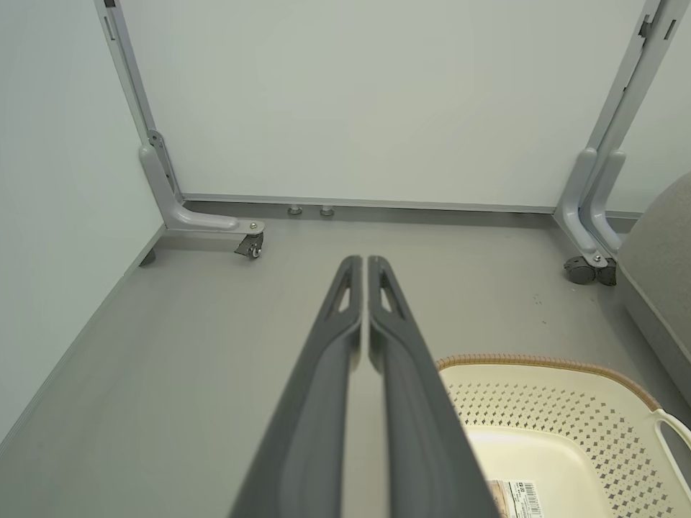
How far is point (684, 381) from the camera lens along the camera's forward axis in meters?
0.506

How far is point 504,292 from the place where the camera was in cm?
73.7

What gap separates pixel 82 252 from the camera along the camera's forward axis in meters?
0.538

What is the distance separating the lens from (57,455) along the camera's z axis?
1.639ft

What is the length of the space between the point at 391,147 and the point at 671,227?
0.518 meters

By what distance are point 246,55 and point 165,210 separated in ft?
1.143

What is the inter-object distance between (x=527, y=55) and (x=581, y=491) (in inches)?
28.49

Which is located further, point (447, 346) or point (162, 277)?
point (162, 277)

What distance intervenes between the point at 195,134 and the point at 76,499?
66.1 cm

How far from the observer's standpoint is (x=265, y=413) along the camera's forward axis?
550mm

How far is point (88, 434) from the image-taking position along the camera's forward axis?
0.523 metres

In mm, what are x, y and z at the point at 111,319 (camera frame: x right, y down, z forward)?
(-444, 116, 676)

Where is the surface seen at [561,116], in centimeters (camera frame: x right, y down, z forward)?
(45.3, -30.0, 70.8)

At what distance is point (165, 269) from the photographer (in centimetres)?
78.1

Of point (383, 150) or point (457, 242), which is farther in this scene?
point (457, 242)

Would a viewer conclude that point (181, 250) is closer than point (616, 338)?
No

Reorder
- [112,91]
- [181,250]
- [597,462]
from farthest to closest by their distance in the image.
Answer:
[181,250]
[112,91]
[597,462]

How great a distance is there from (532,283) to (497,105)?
385 millimetres

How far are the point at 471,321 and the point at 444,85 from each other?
46.7 cm

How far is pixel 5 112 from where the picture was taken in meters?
0.395

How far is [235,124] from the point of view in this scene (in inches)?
29.30

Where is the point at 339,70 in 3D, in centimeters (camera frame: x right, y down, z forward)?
(-1.0, -36.5, 66.7)

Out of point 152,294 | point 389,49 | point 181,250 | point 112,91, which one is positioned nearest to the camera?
point 112,91
